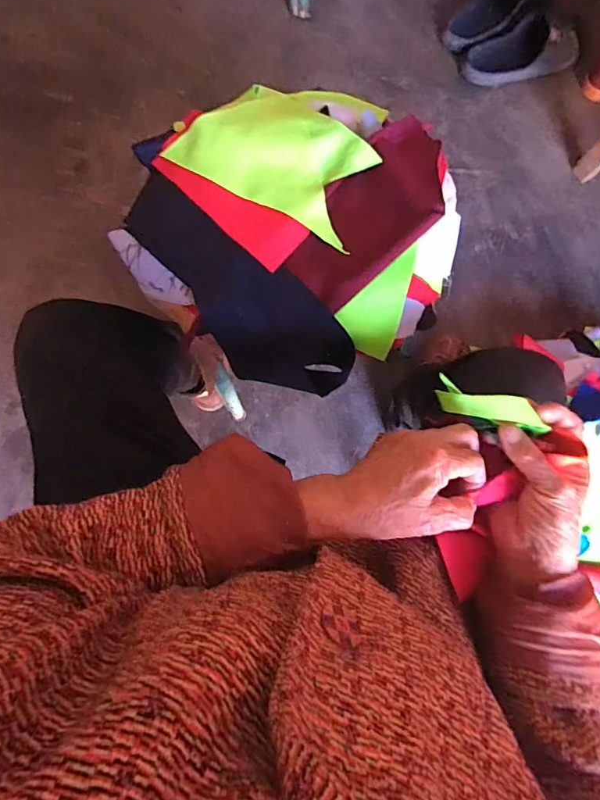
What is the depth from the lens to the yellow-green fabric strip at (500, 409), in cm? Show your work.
Opposite edges: (435, 393), (550, 427)
Real size across the line of sight: about 9.6 cm
Size in pixels = sqrt((550 - 435)^2 + (427 - 393)^2) = 120 px
Focal length: about 470 px
Depth = focal length * real size / size in pixels = 470 * 9.6 / 120 = 37.6 cm
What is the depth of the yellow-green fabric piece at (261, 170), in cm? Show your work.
Opposite edges: (160, 153), (343, 248)
Real size across the line of sight: about 20.7 cm
Size in pixels = sqrt((343 - 160)^2 + (248 - 153)^2) = 206 px
Depth = focal length * real size / size in pixels = 470 * 20.7 / 206 = 47.2 cm
